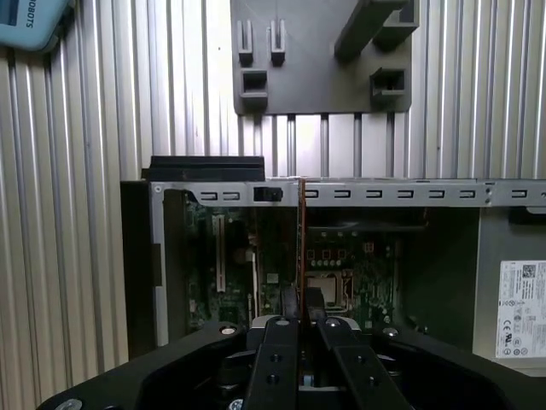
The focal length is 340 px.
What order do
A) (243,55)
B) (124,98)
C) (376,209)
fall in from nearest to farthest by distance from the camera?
(376,209), (243,55), (124,98)

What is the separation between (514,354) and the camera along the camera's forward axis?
263 mm

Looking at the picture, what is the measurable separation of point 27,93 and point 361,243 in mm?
422

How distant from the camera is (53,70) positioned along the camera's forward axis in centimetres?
37.9

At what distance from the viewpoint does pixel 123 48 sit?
379 mm

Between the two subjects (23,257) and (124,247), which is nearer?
(124,247)

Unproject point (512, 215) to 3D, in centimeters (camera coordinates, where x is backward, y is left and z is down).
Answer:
(-25.0, -17.9, 0.5)

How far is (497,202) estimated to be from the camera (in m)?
0.236

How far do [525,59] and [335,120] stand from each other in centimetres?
23.3

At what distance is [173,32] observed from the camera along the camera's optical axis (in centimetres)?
37.9

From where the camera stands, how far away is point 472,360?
8.7 cm

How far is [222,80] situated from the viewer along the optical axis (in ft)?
1.264

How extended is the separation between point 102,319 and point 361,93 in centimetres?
40.9

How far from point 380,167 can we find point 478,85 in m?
0.150

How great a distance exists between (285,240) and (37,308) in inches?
12.34

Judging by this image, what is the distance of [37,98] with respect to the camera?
1.256ft

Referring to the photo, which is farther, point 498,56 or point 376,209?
point 498,56

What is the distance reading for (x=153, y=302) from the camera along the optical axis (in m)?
0.239

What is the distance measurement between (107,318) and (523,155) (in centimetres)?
54.0

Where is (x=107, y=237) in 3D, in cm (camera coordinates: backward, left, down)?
(-40.0, 19.8, 3.5)

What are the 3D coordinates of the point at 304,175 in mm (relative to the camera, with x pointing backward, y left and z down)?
(-397, -37, -39)

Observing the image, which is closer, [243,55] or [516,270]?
[516,270]

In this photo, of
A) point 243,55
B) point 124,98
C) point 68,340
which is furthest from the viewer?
point 68,340
